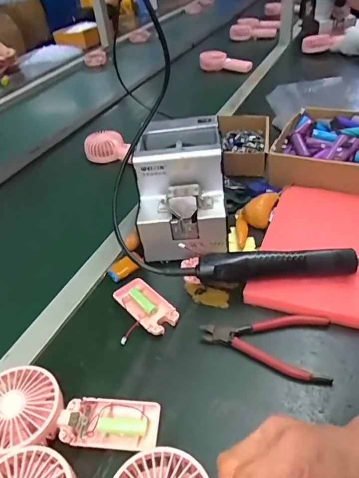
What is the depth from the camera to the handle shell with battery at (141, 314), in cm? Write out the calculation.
Edge pixels: (129, 282), (174, 326)
Physical span across the view: about 8.4 cm
Span in pixels = sqrt((174 - 129)^2 + (326 - 282)^2) = 63 px
Focal length: about 380 px
Distance from the camera = focal length * physical span / span in pixels = 380 * 8.4 / 63 = 50.7 cm
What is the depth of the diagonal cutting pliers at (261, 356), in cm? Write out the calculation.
Edge pixels: (201, 326), (326, 326)
Physical span across the view: about 14.5 cm
Span in pixels = 326 - 201 = 125 px
Distance from the camera = focal length * physical span / span in pixels = 380 * 14.5 / 125 = 44.1 cm
